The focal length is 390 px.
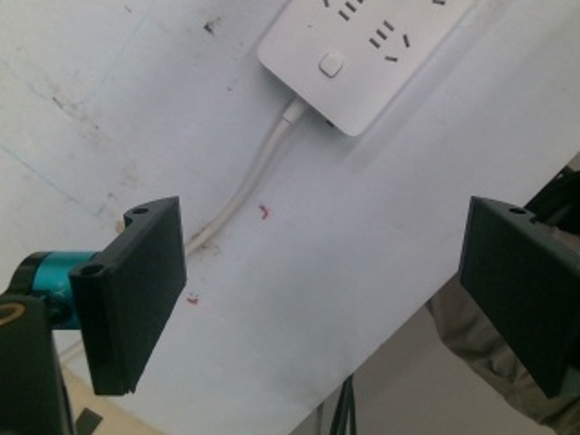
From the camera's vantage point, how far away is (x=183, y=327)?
331mm

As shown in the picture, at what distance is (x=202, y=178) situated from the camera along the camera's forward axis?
298 mm

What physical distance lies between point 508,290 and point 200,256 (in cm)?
25.5

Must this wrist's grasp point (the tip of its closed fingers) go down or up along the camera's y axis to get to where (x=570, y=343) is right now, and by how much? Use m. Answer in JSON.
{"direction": "down", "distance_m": 0.021}

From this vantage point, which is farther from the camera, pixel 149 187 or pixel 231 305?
pixel 231 305

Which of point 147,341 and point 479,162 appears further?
point 479,162

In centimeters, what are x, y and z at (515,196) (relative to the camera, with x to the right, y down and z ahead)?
(16.7, -1.5, 29.0)

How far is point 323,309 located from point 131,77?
229mm

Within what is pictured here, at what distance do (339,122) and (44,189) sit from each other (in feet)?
0.766

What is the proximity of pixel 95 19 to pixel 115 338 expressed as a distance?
0.277 meters

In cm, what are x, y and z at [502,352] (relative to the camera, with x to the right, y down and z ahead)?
(23.6, 15.0, 43.6)

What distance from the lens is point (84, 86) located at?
0.935 ft

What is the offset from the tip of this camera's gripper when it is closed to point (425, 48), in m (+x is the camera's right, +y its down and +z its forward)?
(0.075, -0.108, 0.133)

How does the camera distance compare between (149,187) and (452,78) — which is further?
(149,187)

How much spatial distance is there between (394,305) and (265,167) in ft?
0.493

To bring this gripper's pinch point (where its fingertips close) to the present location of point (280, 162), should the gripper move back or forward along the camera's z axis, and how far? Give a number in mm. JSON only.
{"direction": "forward", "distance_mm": 181}

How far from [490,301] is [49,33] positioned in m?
0.323

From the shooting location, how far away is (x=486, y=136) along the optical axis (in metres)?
0.282

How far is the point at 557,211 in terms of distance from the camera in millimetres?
527

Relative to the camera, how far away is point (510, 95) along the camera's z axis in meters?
0.275

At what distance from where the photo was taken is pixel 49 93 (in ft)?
0.944

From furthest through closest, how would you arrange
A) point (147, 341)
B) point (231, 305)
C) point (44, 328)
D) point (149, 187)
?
point (231, 305) → point (149, 187) → point (147, 341) → point (44, 328)

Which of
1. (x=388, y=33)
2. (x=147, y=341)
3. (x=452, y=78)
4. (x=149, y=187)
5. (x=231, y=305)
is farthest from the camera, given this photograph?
(x=231, y=305)

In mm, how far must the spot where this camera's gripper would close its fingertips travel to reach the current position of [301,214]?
190

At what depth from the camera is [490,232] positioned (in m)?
0.098

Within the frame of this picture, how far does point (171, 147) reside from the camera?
0.293m

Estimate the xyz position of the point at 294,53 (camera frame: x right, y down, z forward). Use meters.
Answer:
(0.003, -0.104, 0.248)
